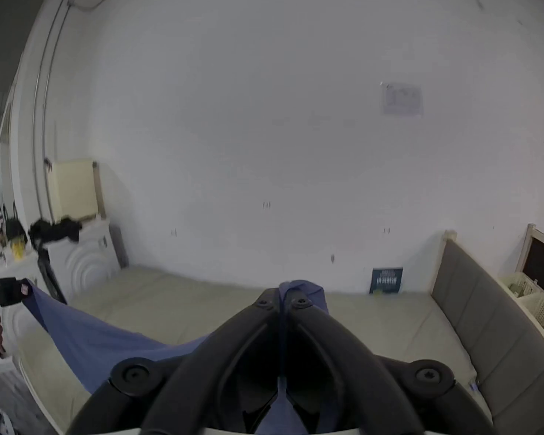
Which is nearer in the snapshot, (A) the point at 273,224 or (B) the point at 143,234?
(A) the point at 273,224

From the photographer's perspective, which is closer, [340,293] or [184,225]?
[340,293]

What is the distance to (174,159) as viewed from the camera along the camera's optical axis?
1.12m

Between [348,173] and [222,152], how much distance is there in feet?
2.10

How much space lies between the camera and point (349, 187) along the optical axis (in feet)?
3.07

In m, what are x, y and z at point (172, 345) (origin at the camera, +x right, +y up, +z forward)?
(-0.422, -0.543, 0.723)

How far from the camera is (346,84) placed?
0.79 metres

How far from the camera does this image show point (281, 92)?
34.59 inches

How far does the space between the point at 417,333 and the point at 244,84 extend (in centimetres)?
139.6

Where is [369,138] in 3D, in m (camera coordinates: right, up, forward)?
(0.447, 0.361, 0.844)

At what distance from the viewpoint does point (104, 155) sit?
50.55 inches

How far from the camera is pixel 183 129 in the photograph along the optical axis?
1052 millimetres

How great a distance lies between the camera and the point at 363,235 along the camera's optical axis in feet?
3.23

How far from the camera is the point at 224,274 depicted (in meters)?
1.25

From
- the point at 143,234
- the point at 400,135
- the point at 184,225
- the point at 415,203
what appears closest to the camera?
the point at 400,135

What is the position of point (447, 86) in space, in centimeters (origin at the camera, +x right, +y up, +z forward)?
(86.4, 63.6, 64.5)

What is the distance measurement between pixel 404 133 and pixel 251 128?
2.441 ft

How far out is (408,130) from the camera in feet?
2.57

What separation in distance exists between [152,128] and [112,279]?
3.369 feet

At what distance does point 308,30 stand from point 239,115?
571mm

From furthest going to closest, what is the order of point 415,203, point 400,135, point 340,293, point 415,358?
1. point 340,293
2. point 415,203
3. point 400,135
4. point 415,358

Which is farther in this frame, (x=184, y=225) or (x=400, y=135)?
(x=184, y=225)

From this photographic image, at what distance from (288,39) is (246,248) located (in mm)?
1130
